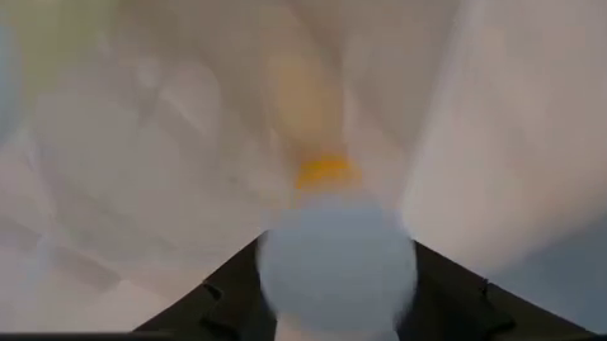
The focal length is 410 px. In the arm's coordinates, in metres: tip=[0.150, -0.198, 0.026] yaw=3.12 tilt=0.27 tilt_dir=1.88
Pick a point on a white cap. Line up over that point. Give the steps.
White cap: pixel (337, 261)
Where the gripper would land: (320, 171)
Gap right in the image: about -0.007 m (measured parallel to the ground, though from here the point appears right of the landing spot)
Gap up in the image: about 0.024 m (measured parallel to the ground, though from here the point appears below the landing spot)
Image right, in the arm's axes = (cos(yaw), sin(yaw)) = (cos(3.12), sin(3.12)) = (-1.000, 0.022)
Image up, in the arm's axes = (-sin(yaw), cos(yaw)) = (-0.022, -1.000)
Move = gap right * image right + gap up * image up = -0.007 * (-1.000, 0.022) + 0.024 * (-0.022, -1.000) = (0.006, -0.024) m
New position = tip + move = (0.150, -0.198) + (0.006, -0.024) = (0.156, -0.222) m
Length of the move = sqrt(0.006^2 + (-0.024)^2) = 0.025 m
Lined up to begin with (within 0.02 m)? 0.025 >= 0.02, so no
